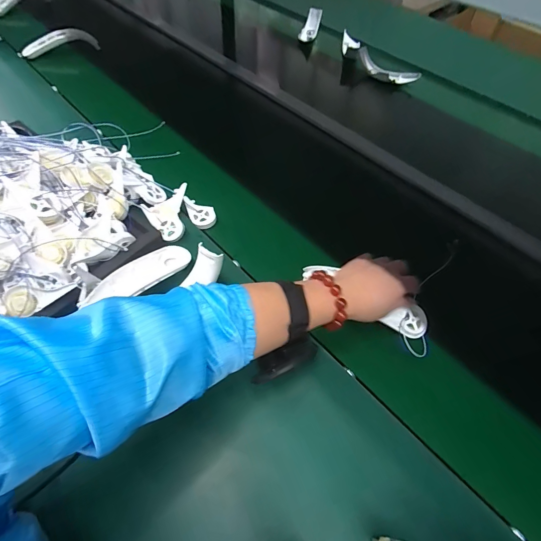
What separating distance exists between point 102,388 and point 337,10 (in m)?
1.72

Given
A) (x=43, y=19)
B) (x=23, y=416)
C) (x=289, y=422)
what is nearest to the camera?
(x=23, y=416)

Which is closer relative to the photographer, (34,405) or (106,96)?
(34,405)

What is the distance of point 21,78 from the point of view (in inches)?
35.24

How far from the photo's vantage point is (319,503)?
361mm

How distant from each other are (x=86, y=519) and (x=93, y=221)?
389 millimetres

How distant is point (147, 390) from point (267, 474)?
222 mm

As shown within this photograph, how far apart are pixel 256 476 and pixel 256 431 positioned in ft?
0.16

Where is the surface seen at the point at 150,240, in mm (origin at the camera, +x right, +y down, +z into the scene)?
(-191, -48, 526)

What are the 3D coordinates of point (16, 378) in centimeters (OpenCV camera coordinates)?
(-15.4, 6.5, 19.8)

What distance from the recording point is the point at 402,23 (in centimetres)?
136.6

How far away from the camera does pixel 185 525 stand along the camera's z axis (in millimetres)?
358

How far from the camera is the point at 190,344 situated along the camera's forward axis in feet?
0.90

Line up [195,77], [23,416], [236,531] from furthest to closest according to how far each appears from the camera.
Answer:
1. [195,77]
2. [236,531]
3. [23,416]

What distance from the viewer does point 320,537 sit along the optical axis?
34.7cm

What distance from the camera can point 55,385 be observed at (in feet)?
0.69

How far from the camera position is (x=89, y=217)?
0.52 meters

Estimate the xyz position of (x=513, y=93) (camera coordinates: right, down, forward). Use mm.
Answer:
(976, -711, 1332)

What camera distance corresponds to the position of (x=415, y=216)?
116.9cm

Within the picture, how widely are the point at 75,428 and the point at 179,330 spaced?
9.6 cm

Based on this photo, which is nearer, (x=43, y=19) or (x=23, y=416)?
(x=23, y=416)

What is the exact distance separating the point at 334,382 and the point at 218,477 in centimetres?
18.1

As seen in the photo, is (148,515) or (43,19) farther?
(43,19)
